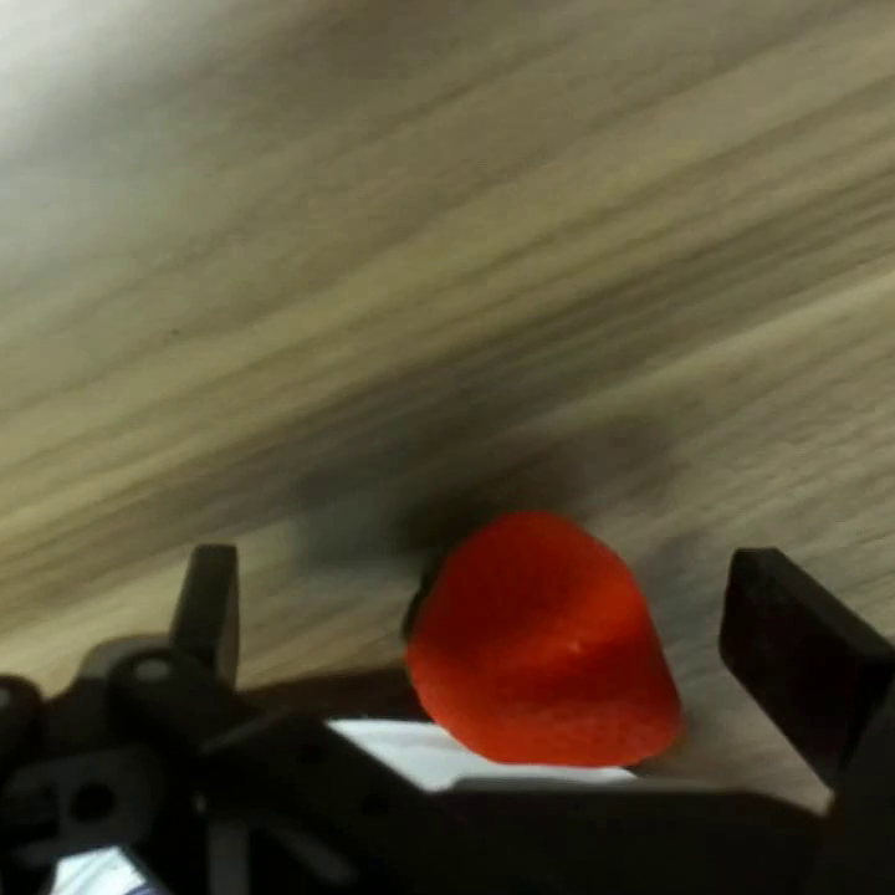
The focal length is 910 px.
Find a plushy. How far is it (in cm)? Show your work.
Position in the image: (546, 647)
Edges: (487, 523), (573, 766)
Apparent size = √((573 − 487)² + (766 − 523)²) = 258 px
Real size ≈ 4.2 cm
Distance from the camera = focal length × real size / apparent size = 910 × 4.2 / 258 = 14.8 cm
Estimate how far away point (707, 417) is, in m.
0.17
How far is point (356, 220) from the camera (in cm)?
15.7
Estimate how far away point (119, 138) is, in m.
0.15
